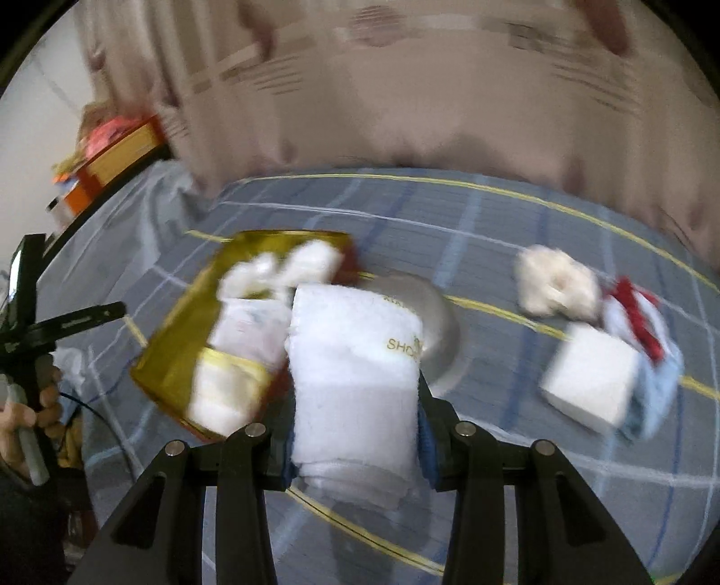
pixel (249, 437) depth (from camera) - 7.4 centimetres
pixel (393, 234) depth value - 34.4 centimetres
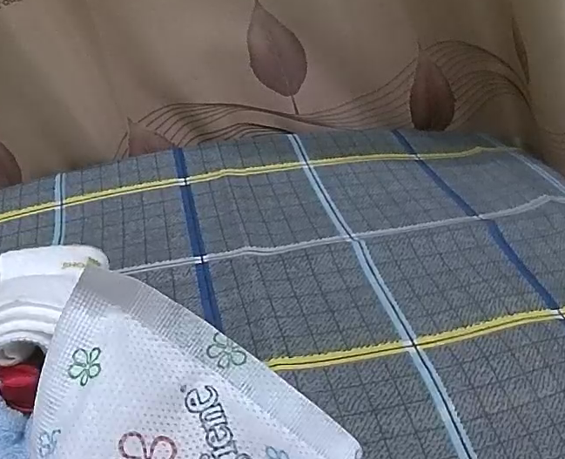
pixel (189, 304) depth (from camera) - 31.8 centimetres
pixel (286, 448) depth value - 9.1 centimetres
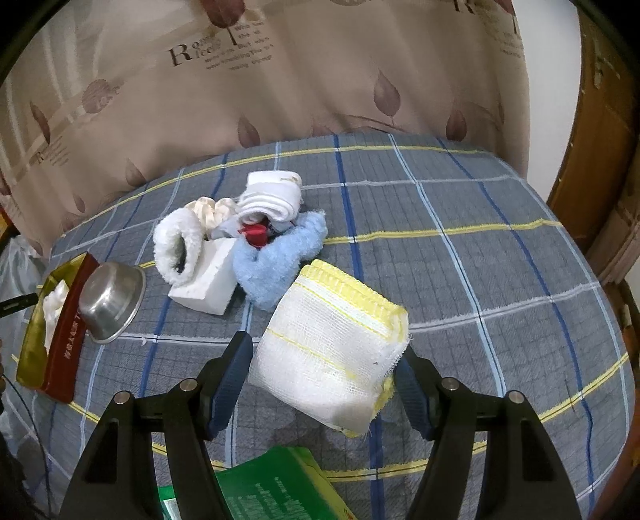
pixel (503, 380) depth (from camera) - 14.0 centimetres
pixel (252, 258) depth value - 20.5 centimetres
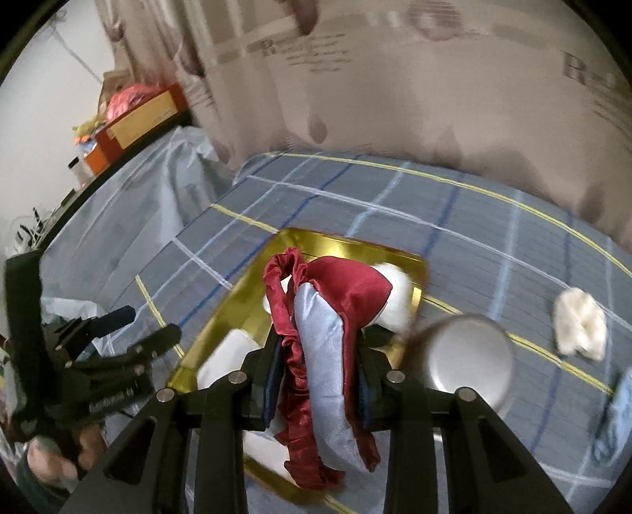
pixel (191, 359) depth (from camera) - 21.0 centimetres
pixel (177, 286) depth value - 34.2 centimetres
